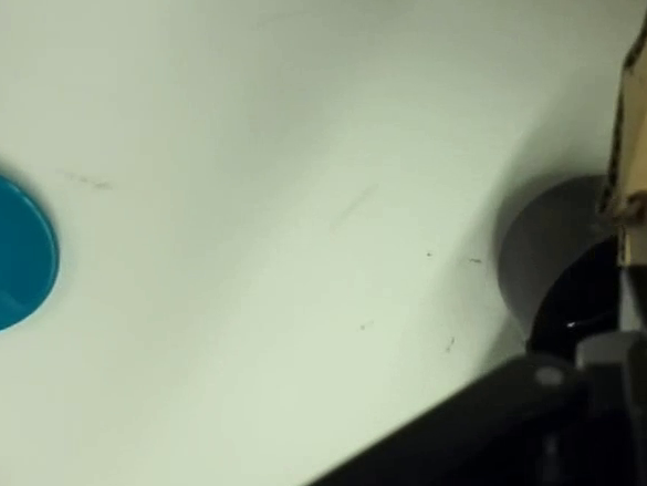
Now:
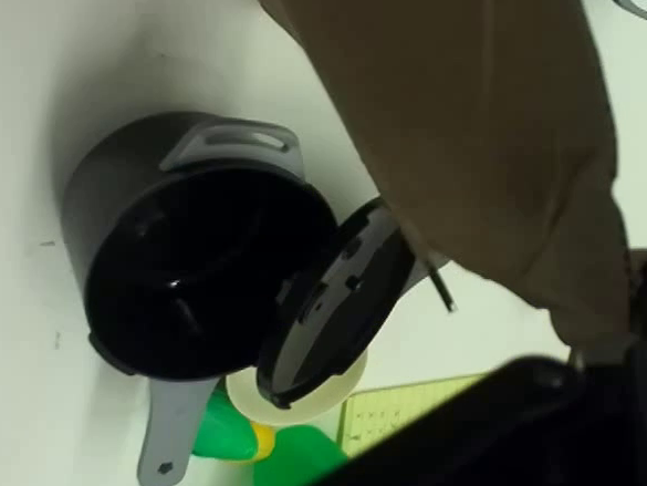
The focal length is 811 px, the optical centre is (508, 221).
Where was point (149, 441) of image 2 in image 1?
hidden
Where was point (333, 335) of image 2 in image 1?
out of view
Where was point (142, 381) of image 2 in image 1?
hidden
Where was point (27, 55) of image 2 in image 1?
[522, 106]
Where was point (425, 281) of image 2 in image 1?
out of view
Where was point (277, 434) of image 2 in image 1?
out of view
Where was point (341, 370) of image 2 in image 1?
out of view
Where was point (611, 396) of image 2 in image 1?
on the gripper
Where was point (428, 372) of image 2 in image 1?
out of view
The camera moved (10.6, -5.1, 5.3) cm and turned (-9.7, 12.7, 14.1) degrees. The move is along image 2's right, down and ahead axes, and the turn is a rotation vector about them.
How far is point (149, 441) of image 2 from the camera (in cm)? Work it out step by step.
Match in image 1: hidden, so can't triangulate
Depth ≈ 40.1 cm
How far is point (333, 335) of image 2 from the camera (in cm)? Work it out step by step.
Match in image 1: out of view, so can't triangulate
Depth ≈ 40.1 cm
